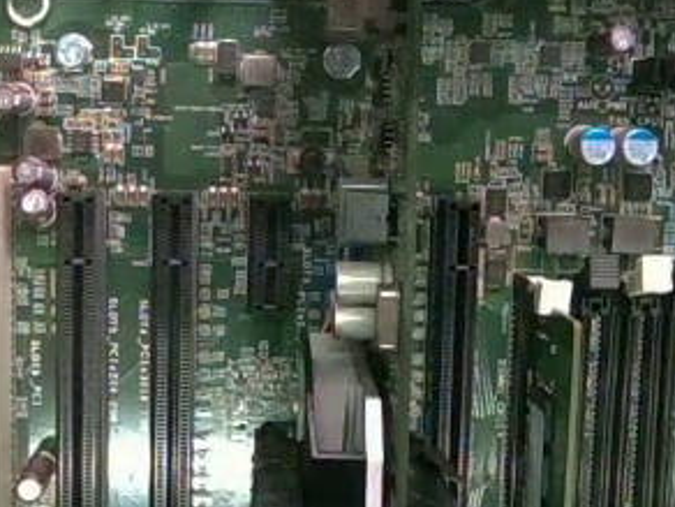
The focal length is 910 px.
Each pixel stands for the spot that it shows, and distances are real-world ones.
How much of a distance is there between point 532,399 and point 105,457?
96 mm

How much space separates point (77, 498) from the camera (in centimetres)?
20.5

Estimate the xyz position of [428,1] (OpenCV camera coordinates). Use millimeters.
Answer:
(20, -55, 197)

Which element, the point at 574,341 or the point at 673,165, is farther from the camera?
the point at 673,165

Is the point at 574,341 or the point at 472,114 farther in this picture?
the point at 472,114

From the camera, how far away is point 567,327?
18.5 centimetres

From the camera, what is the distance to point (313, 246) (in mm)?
203

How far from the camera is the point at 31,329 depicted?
200 millimetres

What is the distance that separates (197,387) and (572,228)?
0.299ft

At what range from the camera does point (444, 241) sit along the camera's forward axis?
0.200 m

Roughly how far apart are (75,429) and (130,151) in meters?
0.063

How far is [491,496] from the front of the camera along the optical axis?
215 millimetres

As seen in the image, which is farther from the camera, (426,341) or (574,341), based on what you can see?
(426,341)

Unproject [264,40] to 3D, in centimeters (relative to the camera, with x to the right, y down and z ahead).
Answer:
(-1.6, -4.7, 19.6)

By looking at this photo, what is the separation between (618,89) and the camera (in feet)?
0.672

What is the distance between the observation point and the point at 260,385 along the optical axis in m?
0.207

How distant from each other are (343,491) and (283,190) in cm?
8.4

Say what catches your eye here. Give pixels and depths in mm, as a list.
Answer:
- green motherboard (239, 114): 198 mm
